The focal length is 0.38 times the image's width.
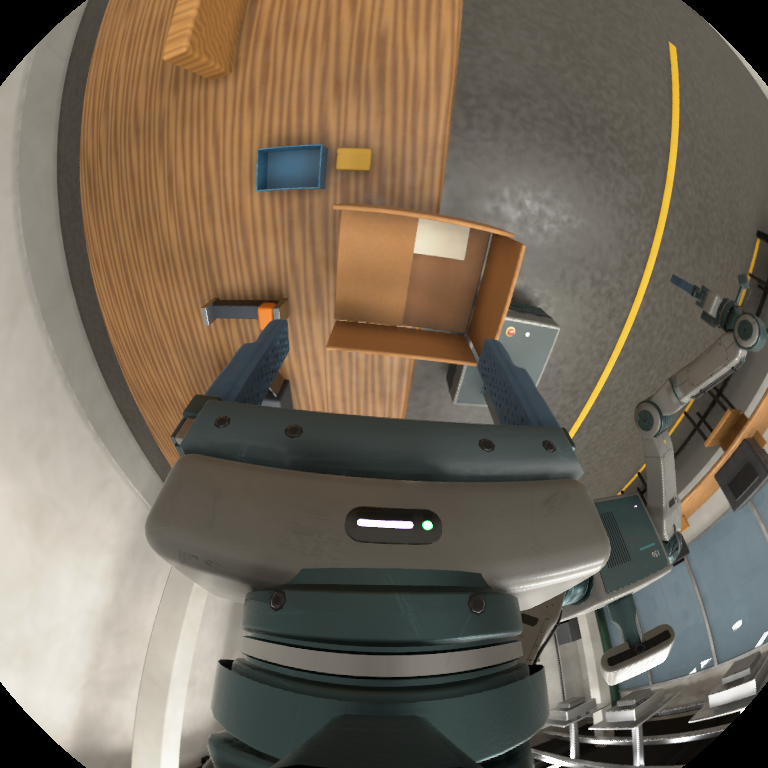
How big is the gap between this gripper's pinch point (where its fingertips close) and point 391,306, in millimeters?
296

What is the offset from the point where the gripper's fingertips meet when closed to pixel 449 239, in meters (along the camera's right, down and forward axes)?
(0.092, -0.183, 0.215)

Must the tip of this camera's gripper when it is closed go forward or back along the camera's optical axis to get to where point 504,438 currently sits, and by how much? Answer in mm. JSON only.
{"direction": "back", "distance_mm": 86}

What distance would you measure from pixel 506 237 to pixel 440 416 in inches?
62.71

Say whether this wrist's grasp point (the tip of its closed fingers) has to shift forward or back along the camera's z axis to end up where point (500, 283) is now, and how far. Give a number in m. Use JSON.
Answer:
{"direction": "forward", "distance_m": 0.181}

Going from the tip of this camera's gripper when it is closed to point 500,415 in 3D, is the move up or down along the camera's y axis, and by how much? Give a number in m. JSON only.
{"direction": "down", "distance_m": 0.038}

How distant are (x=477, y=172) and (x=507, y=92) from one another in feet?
1.52

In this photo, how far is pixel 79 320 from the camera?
1.36m

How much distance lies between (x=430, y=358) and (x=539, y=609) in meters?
0.48

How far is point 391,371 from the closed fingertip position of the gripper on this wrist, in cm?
60.0

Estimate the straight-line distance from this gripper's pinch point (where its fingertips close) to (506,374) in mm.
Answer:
68

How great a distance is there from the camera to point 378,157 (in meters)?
0.46

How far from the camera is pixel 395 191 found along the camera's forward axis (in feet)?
1.64

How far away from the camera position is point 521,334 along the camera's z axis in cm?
120.7

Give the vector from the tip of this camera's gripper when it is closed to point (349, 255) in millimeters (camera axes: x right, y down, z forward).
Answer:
(-51, -163, 232)

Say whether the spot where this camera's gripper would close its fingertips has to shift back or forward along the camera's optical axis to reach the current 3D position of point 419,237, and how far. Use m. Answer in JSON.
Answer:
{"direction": "forward", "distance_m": 0.215}

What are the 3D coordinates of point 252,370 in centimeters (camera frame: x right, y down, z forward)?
(-5.4, -0.6, 11.2)

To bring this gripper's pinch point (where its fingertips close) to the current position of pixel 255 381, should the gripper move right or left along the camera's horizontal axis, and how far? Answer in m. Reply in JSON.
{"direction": "left", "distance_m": 0.055}

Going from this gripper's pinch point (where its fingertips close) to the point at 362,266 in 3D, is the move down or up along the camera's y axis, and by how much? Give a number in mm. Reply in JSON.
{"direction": "up", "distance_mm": 148}

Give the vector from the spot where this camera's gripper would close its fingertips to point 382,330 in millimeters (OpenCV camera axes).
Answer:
(-4, -60, 285)
